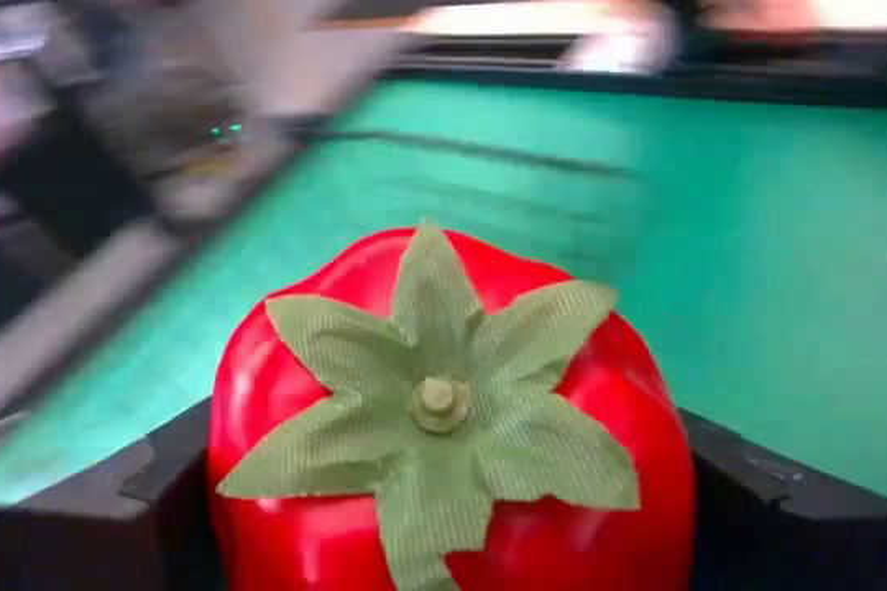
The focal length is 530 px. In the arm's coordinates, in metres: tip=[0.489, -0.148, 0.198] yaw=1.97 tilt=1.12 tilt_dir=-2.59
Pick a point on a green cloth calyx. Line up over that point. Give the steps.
Green cloth calyx: at (444, 432)
Spot straight below the gripper: (426, 393)
Error right in the picture ≈ 0.009 m
Error up in the picture ≈ -0.028 m
Picture right, in the arm's axes = (cos(yaw), sin(yaw)) = (cos(1.97), sin(1.97)) = (-0.389, 0.921)
Picture up, in the arm's axes = (-sin(yaw), cos(yaw)) = (-0.921, -0.389)
Move = error right * picture right + error up * picture up = 0.009 * (-0.389, 0.921) + (-0.028) * (-0.921, -0.389) = (0.022, 0.019) m
Target = tip + move = (0.489, -0.148) + (0.022, 0.019) = (0.511, -0.129) m
Length of the move = sqrt(0.022^2 + 0.019^2) = 0.029 m
Already lined up (within 0.02 m)? 0.029 >= 0.02, so no
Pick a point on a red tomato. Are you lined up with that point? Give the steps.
Red tomato: at (298, 542)
Spot straight below the gripper: (426, 393)
Error right in the picture ≈ -0.010 m
Error up in the picture ≈ -0.039 m
Picture right, in the arm's axes = (cos(yaw), sin(yaw)) = (cos(1.97), sin(1.97)) = (-0.389, 0.921)
Picture up, in the arm's axes = (-sin(yaw), cos(yaw)) = (-0.921, -0.389)
Move = error right * picture right + error up * picture up = -0.010 * (-0.389, 0.921) + (-0.039) * (-0.921, -0.389) = (0.040, 0.006) m
Target = tip + move = (0.489, -0.148) + (0.040, 0.006) = (0.529, -0.142) m
Length of the move = sqrt(0.040^2 + 0.006^2) = 0.040 m
Lined up (within 0.02 m)? 0.040 >= 0.02, so no
